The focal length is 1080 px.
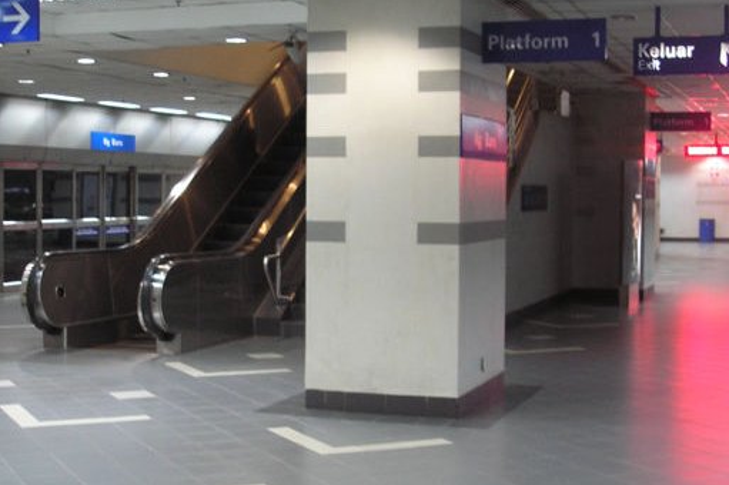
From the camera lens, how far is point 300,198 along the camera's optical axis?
15.4 meters

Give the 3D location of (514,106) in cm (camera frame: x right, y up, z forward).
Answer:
(219, 200, 1589)

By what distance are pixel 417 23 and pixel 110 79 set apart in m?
9.16

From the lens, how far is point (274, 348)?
12.8 m

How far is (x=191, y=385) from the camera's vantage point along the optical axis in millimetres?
10246

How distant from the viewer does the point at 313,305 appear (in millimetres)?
9133

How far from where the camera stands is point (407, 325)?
29.1 feet

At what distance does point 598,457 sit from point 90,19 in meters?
7.08

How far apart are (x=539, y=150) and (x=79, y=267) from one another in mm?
7458

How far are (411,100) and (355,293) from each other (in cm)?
165

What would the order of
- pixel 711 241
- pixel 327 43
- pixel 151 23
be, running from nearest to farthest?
pixel 327 43 < pixel 151 23 < pixel 711 241

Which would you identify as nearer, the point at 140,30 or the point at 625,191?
the point at 140,30

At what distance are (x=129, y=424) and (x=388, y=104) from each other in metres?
3.28

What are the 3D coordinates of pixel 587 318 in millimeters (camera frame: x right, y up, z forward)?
(3244, -1109, 16049)

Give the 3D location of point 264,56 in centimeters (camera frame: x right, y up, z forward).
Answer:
(-176, 327, 1889)

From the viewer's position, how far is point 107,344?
43.1ft

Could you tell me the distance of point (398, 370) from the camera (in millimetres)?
8889

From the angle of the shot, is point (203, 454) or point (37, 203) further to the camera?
point (37, 203)

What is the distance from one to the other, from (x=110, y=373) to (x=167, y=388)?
113cm

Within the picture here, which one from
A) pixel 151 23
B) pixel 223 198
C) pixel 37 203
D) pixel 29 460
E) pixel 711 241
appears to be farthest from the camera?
pixel 711 241

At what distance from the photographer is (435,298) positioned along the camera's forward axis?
8.77 m

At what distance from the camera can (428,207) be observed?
876 cm
